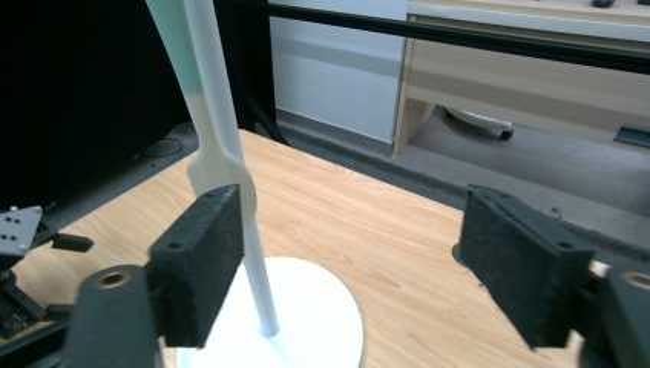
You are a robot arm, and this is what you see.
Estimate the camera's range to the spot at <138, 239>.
Approximately 502 millimetres
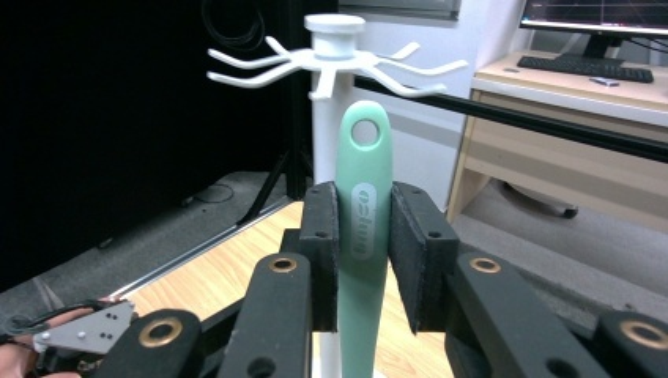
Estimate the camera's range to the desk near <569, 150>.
Approximately 1230 millimetres
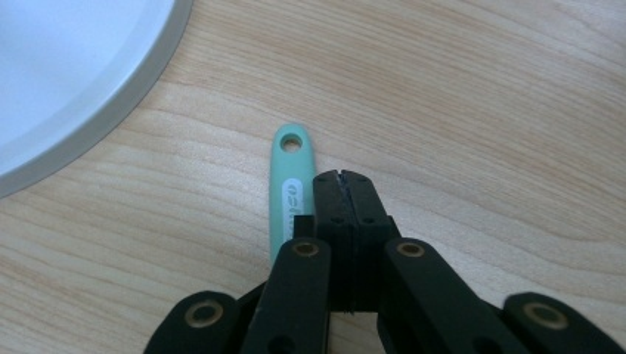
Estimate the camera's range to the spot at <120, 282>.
Approximately 112 millimetres
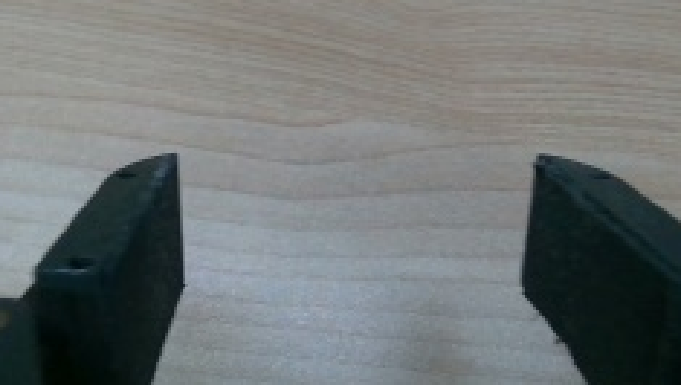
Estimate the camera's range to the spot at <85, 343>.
Approximately 69 millimetres
